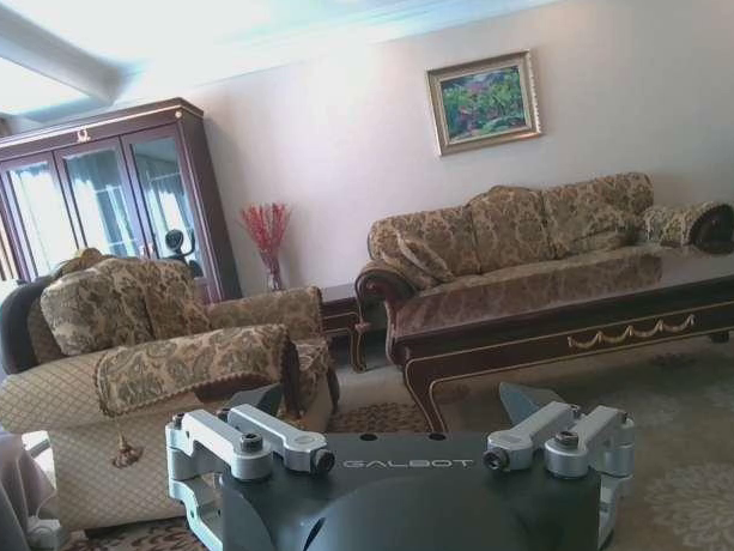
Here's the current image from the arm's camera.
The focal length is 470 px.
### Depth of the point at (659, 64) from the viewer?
Somewhere near 138.5 inches.

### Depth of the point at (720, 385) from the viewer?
Somewhere near 75.4 inches.

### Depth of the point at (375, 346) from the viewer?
Somewhere near 142.6 inches.

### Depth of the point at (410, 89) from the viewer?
Somewhere near 143.4 inches.

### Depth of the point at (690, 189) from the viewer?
Somewhere near 140.8 inches.

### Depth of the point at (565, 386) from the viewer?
Somewhere near 86.8 inches.

